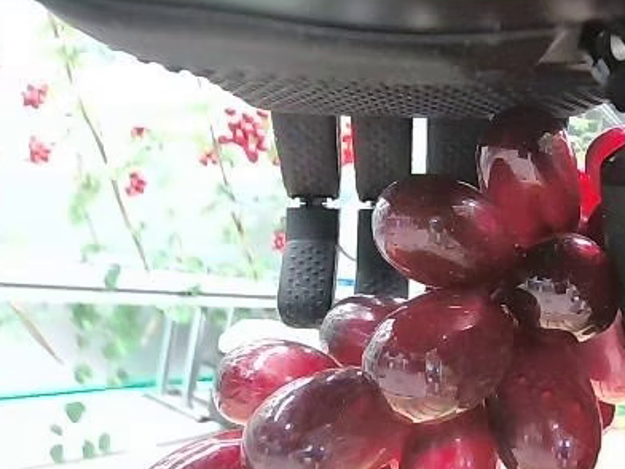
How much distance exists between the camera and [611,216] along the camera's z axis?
68 mm

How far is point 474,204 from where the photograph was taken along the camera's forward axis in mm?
83

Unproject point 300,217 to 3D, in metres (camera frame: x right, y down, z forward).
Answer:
(-0.003, -0.005, 0.145)

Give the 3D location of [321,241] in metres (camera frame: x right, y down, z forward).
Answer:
(0.003, 0.002, 0.142)

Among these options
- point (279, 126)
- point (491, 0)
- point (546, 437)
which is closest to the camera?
point (491, 0)

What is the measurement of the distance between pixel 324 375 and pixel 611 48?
64 mm

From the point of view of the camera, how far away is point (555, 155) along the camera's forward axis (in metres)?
0.08

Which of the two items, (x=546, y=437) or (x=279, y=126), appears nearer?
(x=546, y=437)

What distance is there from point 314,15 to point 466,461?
7.1 centimetres

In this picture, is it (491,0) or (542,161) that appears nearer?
(491,0)

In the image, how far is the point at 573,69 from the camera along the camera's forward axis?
0.07 metres

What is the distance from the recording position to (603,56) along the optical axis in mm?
57

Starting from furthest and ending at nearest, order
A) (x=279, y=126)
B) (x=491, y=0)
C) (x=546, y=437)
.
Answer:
(x=279, y=126) > (x=546, y=437) > (x=491, y=0)

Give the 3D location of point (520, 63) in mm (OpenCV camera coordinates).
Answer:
(26, -21, 58)

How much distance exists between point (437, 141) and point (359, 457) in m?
0.08

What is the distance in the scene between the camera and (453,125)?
4.45 inches

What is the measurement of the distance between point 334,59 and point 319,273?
0.08 m

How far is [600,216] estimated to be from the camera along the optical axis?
8.3 centimetres

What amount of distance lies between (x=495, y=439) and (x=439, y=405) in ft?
0.05

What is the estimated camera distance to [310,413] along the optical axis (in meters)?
0.08

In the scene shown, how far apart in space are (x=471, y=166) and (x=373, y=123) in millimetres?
28

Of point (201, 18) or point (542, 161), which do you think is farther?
point (542, 161)

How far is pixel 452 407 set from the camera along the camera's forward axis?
75 mm
